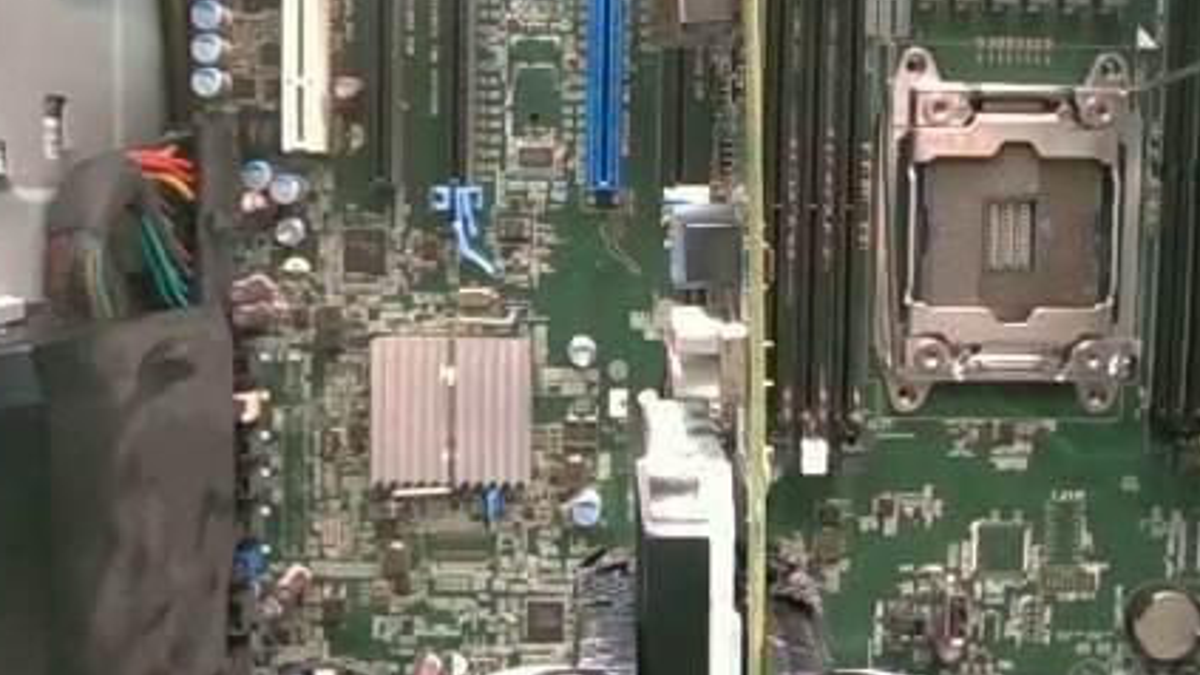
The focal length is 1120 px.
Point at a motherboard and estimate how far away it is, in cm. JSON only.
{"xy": [1034, 327], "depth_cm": 31.7}
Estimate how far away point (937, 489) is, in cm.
32.4
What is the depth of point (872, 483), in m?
0.323
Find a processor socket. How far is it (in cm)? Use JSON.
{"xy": [1011, 180], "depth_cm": 31.5}
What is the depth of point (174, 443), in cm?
25.6
